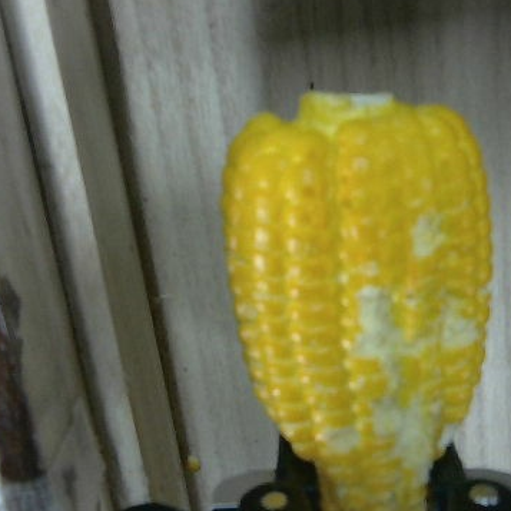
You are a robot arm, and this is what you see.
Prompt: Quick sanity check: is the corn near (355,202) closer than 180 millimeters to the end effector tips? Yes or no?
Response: yes

